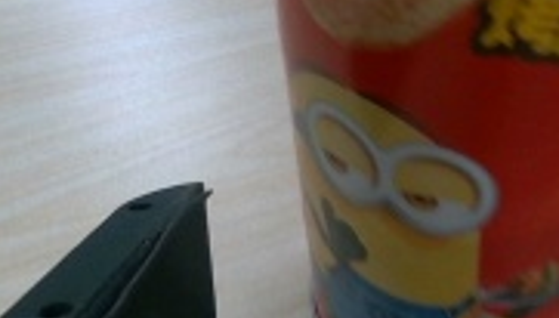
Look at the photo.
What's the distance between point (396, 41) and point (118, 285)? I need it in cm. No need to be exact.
4
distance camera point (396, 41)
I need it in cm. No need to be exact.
8
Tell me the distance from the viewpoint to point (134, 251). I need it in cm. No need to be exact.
8
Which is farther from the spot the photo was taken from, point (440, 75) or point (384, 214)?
point (384, 214)
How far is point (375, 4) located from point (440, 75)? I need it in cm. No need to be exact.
1
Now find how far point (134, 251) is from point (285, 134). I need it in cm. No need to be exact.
13
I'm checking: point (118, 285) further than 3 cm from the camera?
yes
